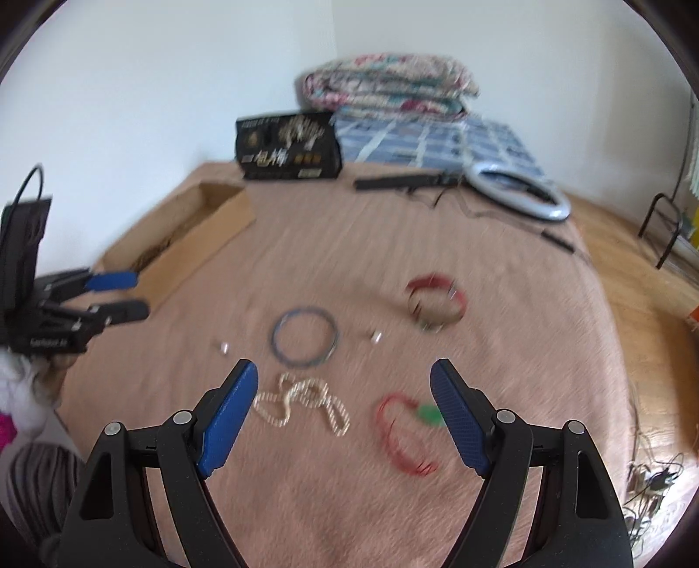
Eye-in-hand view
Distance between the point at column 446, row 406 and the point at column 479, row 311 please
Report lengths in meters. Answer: Roughly 0.214 meters.
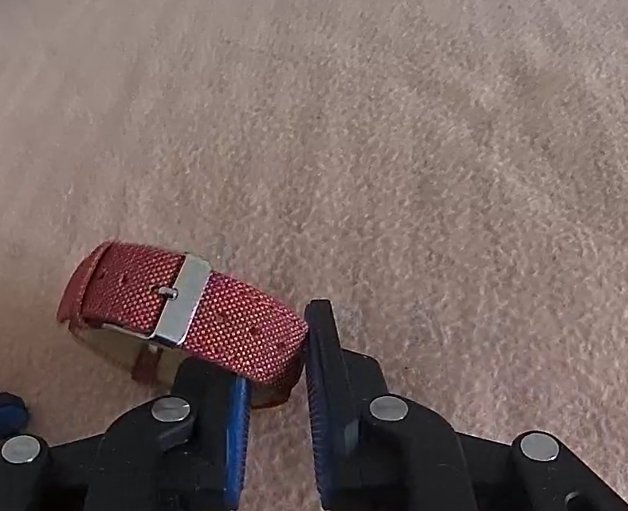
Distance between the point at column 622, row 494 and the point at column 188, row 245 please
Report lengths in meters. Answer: Roughly 0.153 meters.
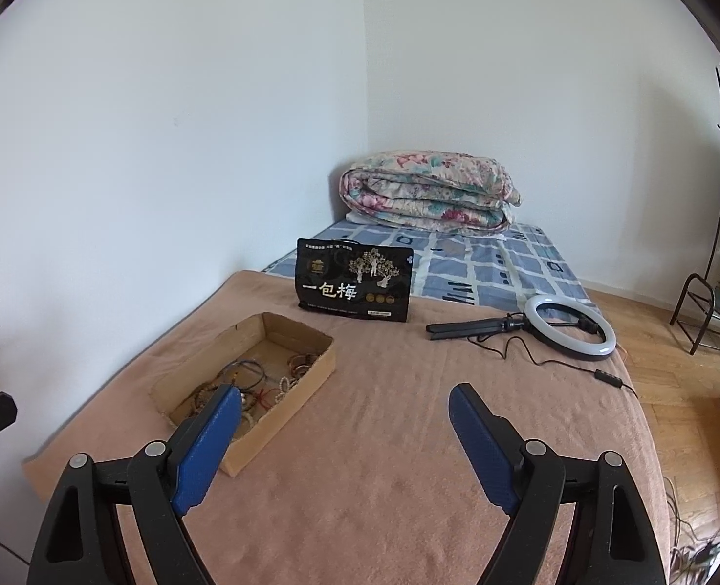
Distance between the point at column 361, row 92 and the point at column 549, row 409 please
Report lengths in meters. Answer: Roughly 1.592 meters.
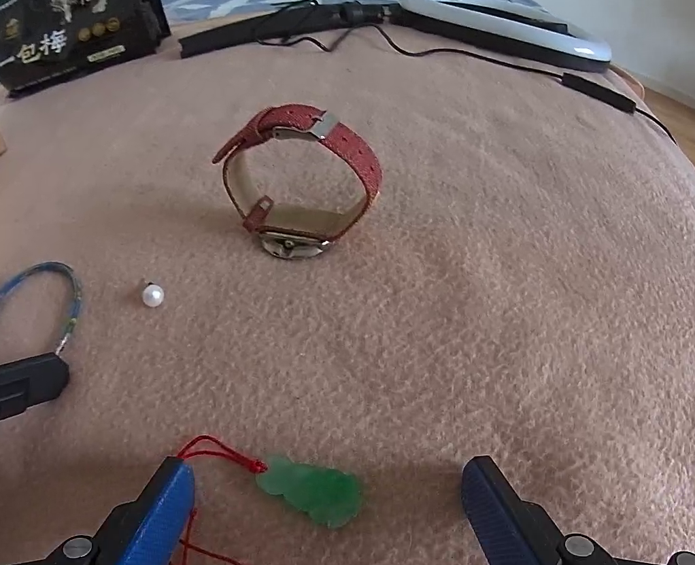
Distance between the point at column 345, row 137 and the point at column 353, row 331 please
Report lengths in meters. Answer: Roughly 0.066 meters.
